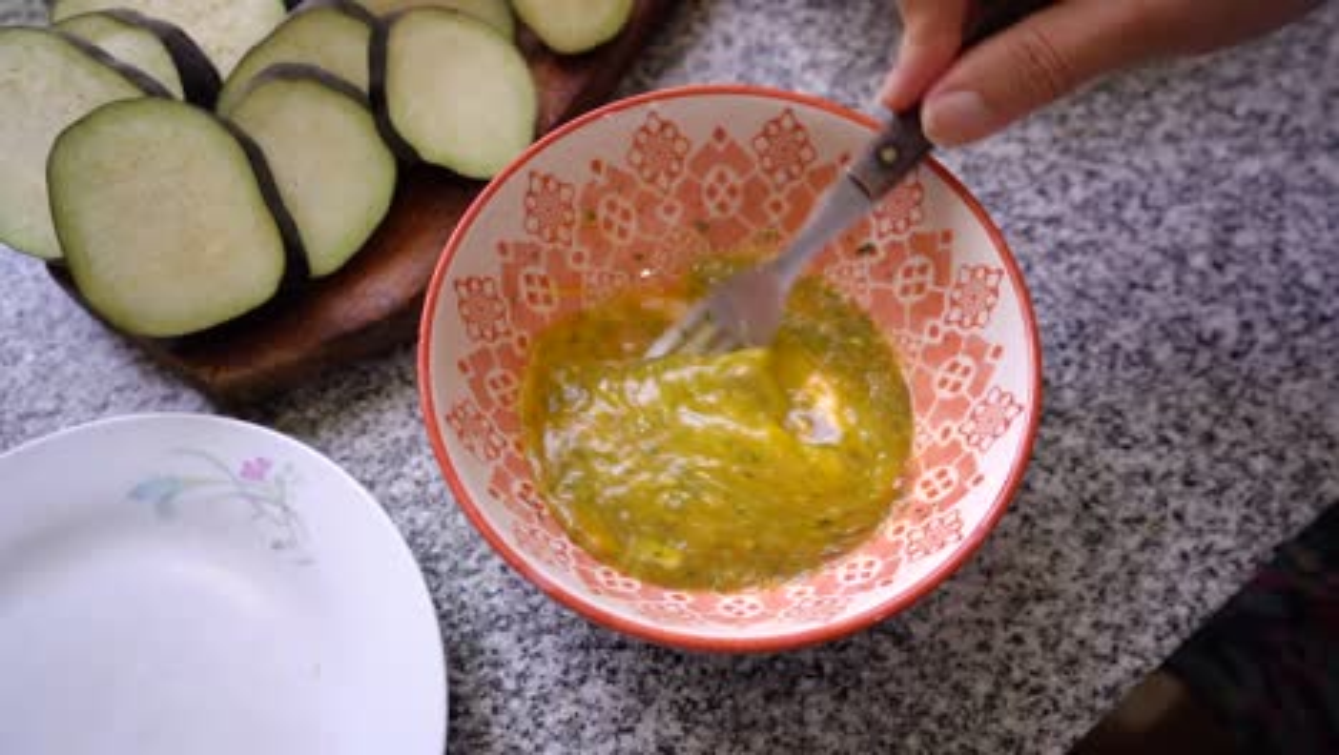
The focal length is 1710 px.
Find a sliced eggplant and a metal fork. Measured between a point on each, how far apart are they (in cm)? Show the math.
Sliced eggplant: pixel (164, 218), depth ~ 46.0 cm
Metal fork: pixel (776, 275), depth ~ 45.0 cm
Gap across the image ~ 16.5 cm
Depth gap = 46.0 - 45.0 = 1.0 cm
Straight-line distance = sqrt(gap across the image**2 + depth gap**2) = sqrt(16.5**2 + 1.0**2) = 16.5 cm
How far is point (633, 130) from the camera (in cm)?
45.7
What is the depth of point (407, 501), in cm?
46.1
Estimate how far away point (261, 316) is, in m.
0.48
